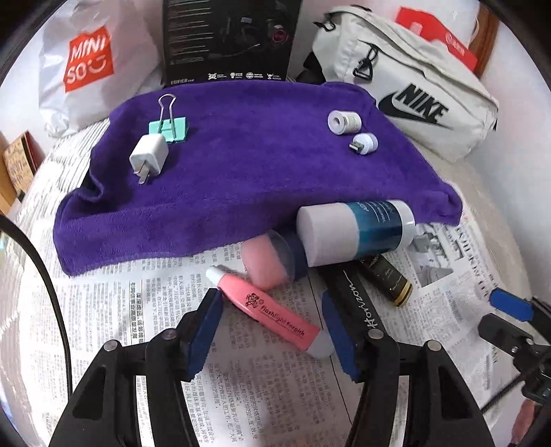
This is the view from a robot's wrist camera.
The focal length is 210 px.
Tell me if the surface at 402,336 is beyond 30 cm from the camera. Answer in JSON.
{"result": false}
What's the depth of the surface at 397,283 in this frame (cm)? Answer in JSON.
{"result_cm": 13.2}
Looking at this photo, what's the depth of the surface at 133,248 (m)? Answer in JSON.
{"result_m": 0.117}
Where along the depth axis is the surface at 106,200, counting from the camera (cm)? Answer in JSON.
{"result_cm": 12.3}
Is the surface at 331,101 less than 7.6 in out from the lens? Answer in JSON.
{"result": false}
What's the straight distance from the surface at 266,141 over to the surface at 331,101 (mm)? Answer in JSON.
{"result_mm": 138}
